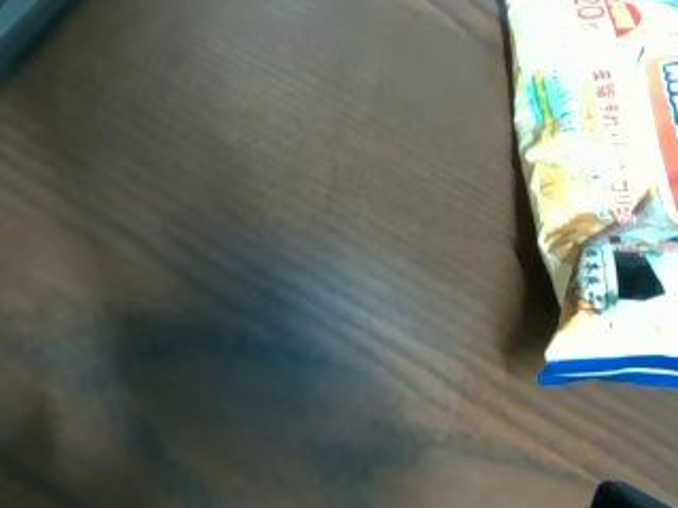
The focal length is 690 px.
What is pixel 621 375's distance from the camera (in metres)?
0.24

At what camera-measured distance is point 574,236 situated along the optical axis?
25.9cm

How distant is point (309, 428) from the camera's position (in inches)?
8.66

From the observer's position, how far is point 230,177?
245 millimetres

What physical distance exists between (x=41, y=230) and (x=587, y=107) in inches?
8.49

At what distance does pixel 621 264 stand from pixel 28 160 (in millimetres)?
194

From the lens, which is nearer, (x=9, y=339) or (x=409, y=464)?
(x=9, y=339)

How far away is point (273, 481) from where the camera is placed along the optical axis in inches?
8.20

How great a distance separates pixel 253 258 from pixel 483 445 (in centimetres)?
10.2

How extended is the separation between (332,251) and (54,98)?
0.11 metres

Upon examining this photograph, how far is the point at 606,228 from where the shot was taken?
0.854 feet

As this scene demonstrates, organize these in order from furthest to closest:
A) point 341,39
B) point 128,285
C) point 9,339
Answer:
1. point 341,39
2. point 128,285
3. point 9,339

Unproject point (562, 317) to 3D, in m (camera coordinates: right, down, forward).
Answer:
(0.072, 0.021, 0.237)

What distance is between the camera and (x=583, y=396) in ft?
0.89

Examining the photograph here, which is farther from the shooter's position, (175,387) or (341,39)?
(341,39)

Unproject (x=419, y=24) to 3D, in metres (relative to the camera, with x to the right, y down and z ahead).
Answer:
(0.034, -0.102, 0.318)

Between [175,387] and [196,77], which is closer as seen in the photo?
[175,387]

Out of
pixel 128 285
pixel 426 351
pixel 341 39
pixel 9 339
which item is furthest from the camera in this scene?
pixel 341 39

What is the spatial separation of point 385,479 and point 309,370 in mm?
42

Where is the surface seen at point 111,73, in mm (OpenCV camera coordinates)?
(-82, -65, 241)

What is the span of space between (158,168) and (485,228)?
131 millimetres

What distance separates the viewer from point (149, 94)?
0.24m

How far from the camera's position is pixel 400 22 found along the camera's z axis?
1.029 ft
